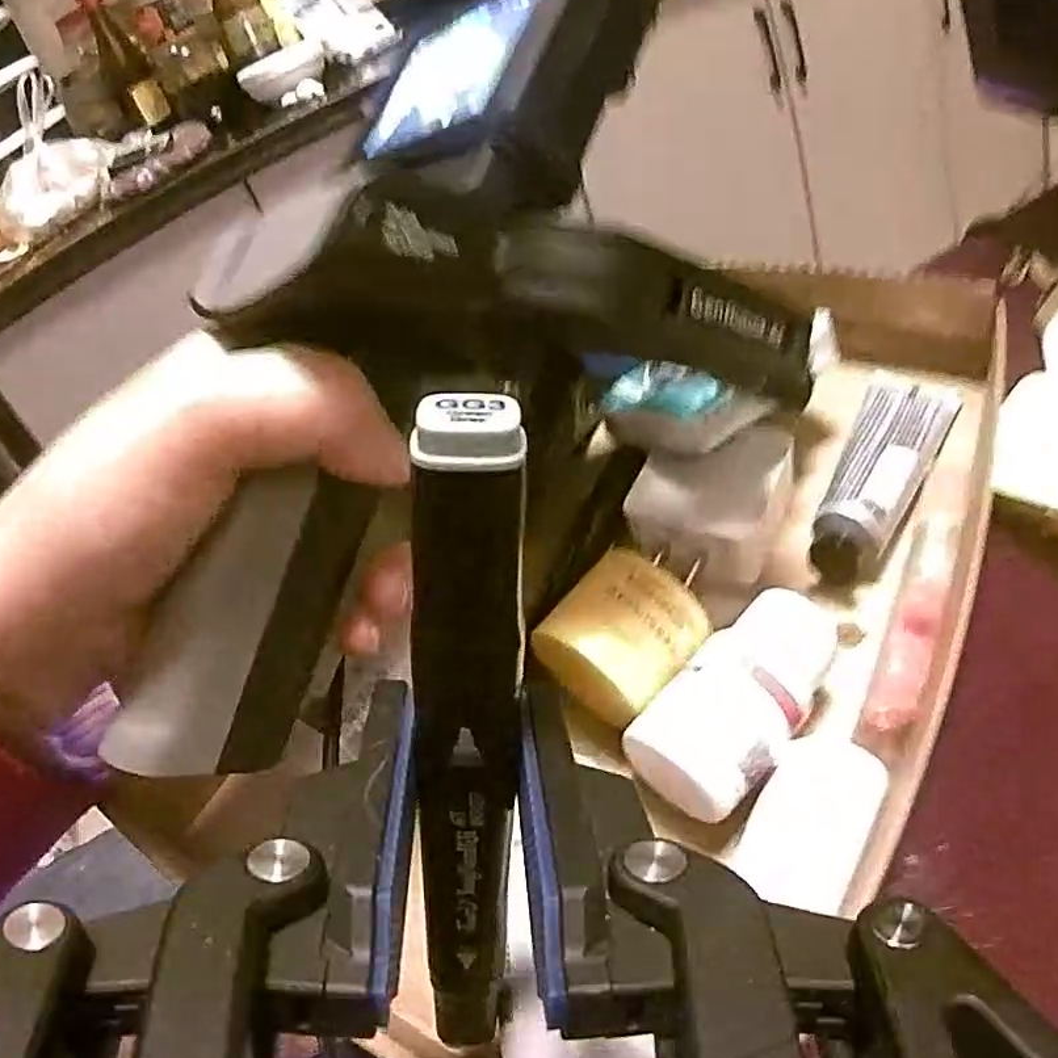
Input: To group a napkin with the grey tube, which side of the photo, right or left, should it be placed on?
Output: Right.
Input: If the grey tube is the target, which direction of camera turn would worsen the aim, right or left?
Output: Left.
